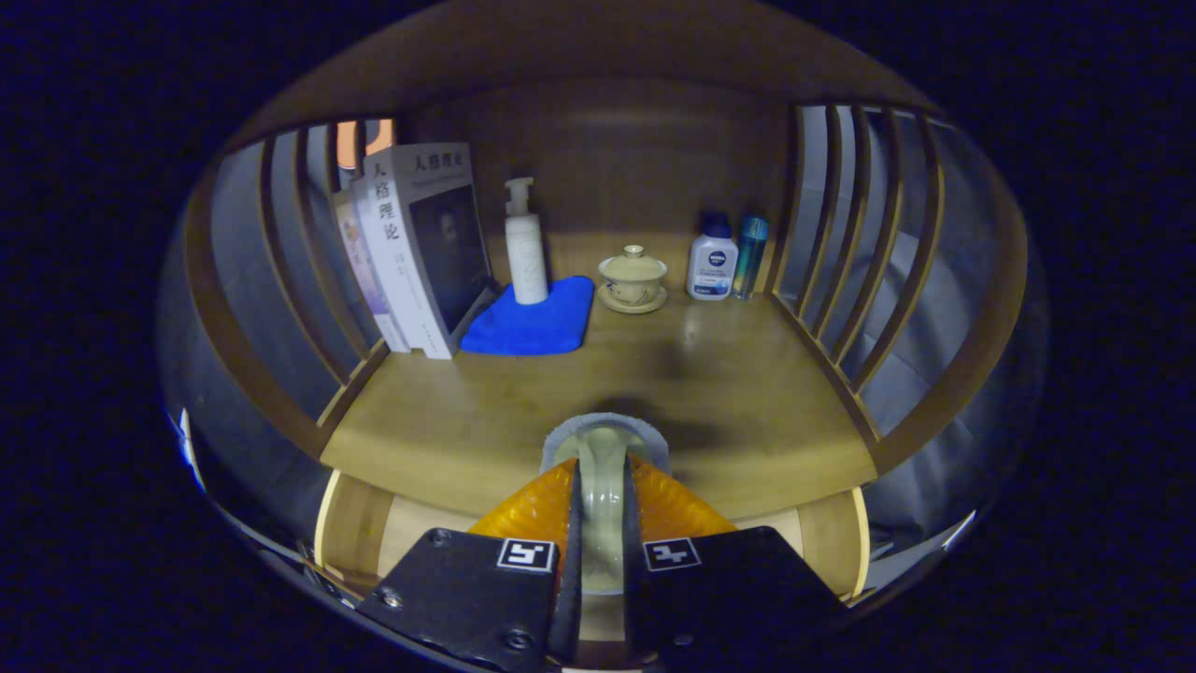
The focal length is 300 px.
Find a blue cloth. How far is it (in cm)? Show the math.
Pixel: (537, 328)
Edges: (469, 325), (588, 312)
Size in the image = √((588 − 469)² + (325 − 312)²) = 120 px
Physical size ≈ 13.4 cm
Distance = focal length × physical size / size in the image = 300 × 13.4 / 120 = 33.5 cm
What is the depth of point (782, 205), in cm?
30.6
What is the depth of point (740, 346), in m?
0.299
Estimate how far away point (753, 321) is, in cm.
33.7
